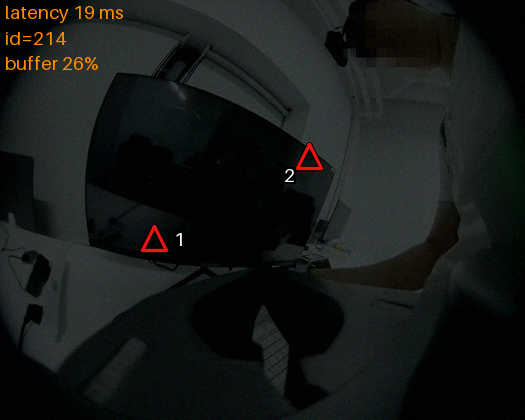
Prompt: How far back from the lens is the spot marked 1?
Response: 20.5 centimetres

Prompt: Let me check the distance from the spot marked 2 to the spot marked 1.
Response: 42.2 centimetres

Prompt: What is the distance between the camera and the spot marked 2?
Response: 31.1 centimetres

